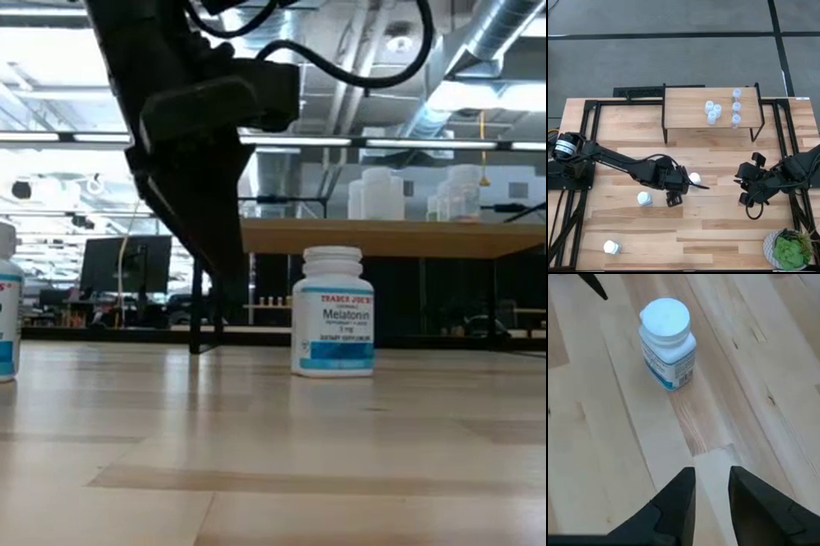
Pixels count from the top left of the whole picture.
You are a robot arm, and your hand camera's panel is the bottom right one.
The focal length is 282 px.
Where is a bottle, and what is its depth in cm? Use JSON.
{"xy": [665, 342], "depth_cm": 23.2}
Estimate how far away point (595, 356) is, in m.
0.310
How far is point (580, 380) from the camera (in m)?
0.300
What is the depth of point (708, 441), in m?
0.282
